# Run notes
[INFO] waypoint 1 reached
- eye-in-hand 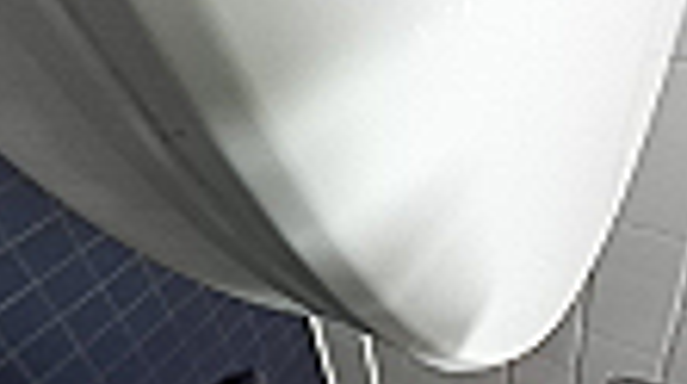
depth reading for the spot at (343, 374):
40 inches
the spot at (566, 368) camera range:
26 inches
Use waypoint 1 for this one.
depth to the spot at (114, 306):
24 inches
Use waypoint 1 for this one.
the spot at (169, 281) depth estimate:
26 inches
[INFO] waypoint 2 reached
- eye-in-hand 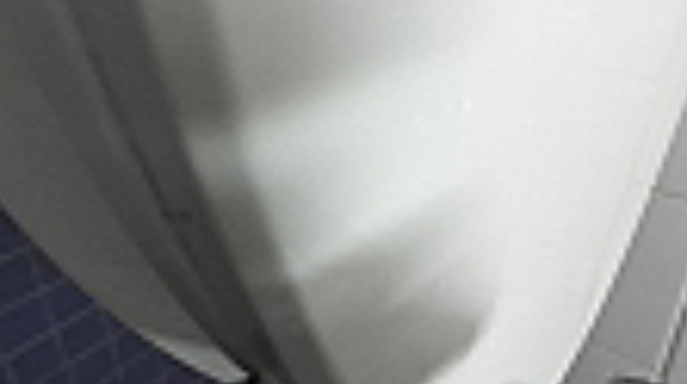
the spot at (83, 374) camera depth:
24 inches
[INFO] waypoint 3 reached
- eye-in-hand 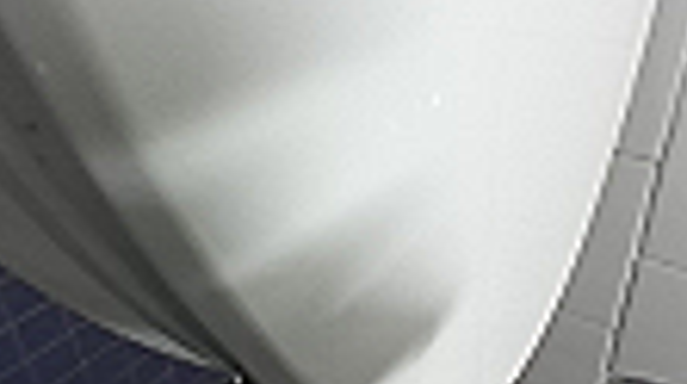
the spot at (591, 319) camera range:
19 inches
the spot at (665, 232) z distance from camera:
17 inches
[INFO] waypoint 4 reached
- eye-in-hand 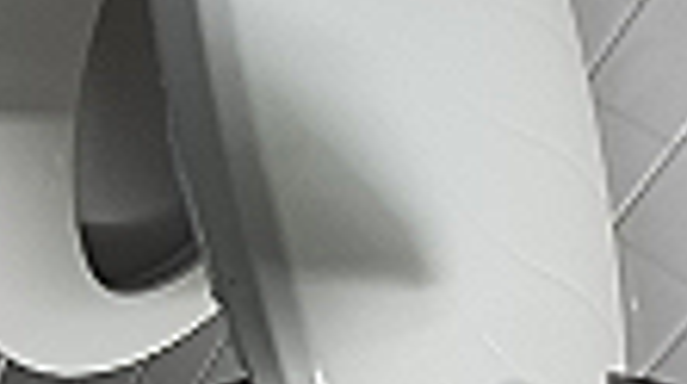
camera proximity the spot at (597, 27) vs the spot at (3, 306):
the spot at (3, 306)
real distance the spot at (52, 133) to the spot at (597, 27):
16 inches
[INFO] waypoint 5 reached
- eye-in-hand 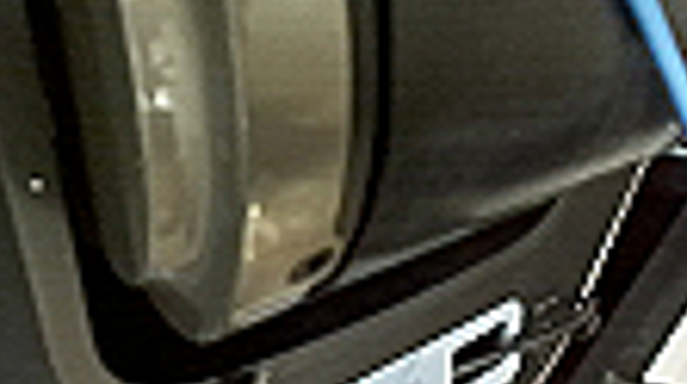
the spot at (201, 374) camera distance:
6 inches
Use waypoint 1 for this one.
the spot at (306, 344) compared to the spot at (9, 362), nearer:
the spot at (9, 362)
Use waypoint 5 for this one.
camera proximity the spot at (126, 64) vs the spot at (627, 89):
the spot at (126, 64)
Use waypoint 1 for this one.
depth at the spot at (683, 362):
22 inches
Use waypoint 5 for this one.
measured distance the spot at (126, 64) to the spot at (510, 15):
2 inches
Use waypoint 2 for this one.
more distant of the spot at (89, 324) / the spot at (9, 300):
the spot at (89, 324)
